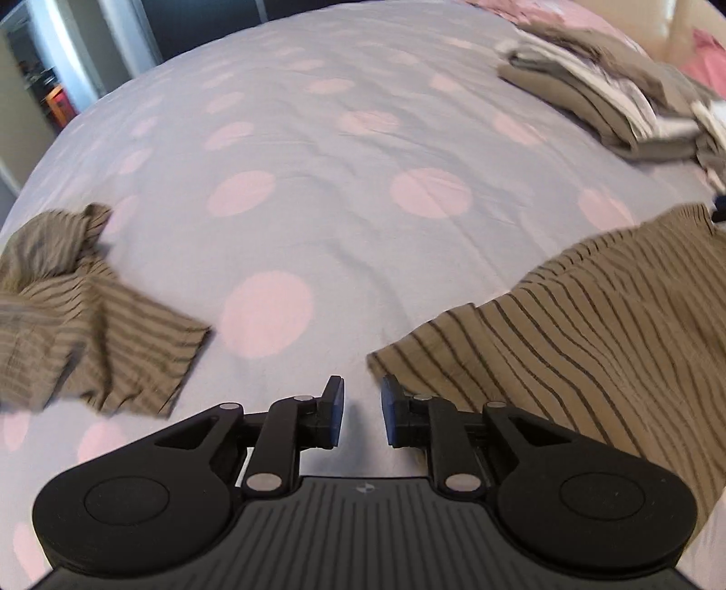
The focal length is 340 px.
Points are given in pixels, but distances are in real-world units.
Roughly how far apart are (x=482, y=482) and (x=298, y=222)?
0.268 metres

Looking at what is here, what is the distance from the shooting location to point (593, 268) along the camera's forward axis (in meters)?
0.202

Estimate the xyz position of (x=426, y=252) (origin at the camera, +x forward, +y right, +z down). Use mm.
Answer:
(261, 48, -40)

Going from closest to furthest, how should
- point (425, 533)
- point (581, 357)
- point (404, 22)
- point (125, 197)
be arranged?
point (425, 533) < point (581, 357) < point (125, 197) < point (404, 22)

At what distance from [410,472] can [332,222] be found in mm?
207

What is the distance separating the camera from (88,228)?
27.9 centimetres

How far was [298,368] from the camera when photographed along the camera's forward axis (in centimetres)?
21.9

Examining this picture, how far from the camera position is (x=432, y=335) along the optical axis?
0.622 feet

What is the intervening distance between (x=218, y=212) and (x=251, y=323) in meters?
0.145

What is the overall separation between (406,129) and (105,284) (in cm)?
36.2

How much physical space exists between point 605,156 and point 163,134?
0.675 meters

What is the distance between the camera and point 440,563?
40mm

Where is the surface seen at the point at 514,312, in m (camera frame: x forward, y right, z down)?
(0.194, 0.091, 0.005)

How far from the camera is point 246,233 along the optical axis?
29.0 cm

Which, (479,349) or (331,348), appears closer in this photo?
(479,349)

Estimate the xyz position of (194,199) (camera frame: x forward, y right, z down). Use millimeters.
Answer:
(329, -190, -114)

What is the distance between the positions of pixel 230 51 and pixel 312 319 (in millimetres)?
917

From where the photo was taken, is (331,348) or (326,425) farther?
(331,348)

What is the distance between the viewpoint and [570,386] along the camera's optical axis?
160 mm

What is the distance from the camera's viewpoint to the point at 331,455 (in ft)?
0.617

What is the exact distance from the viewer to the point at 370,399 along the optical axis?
0.203 metres

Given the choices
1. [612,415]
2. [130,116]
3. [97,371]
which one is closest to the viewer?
[612,415]

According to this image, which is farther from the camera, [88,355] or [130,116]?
[130,116]
